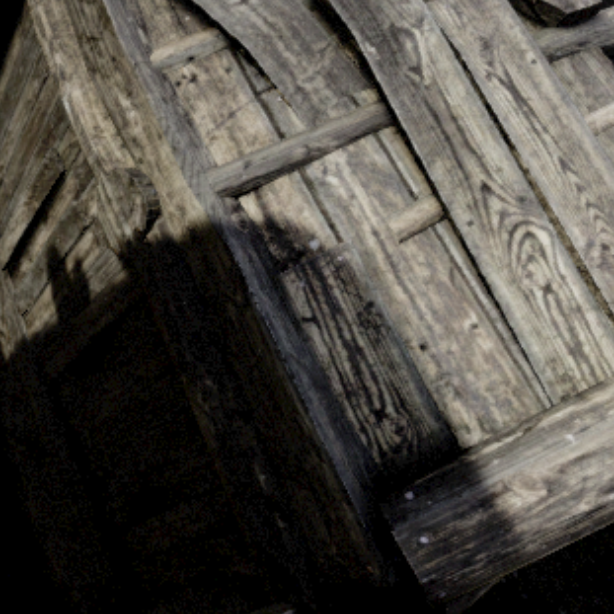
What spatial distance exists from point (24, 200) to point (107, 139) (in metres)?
1.57

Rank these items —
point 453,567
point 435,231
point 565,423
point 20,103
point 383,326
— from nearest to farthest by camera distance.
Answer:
point 453,567 → point 565,423 → point 383,326 → point 435,231 → point 20,103

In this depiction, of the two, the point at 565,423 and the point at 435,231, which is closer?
the point at 565,423

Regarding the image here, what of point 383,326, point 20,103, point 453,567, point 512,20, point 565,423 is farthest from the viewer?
point 20,103

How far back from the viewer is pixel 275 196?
10.9ft

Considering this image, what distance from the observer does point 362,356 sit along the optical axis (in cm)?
307

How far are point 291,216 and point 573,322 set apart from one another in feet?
4.60

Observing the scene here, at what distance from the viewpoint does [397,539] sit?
8.77 feet

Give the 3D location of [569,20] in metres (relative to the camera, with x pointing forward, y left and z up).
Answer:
(3.66, -1.43, 1.62)

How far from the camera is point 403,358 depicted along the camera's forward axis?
121 inches

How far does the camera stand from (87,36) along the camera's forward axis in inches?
143

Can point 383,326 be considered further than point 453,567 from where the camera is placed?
Yes

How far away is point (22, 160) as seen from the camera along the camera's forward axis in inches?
192

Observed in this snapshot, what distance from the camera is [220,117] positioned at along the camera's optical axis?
342cm

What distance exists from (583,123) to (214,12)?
2.07m

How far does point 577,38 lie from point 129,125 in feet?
8.39

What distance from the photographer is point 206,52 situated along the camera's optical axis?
3.51 meters

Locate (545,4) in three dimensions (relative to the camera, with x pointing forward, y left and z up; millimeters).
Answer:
(3593, -1295, 1688)

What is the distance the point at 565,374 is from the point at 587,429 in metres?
0.39

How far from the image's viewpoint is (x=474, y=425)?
3.10m

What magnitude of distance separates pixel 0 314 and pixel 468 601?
188 inches

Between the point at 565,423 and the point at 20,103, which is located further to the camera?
the point at 20,103

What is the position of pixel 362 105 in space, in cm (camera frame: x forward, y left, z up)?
(347, -29, 112)
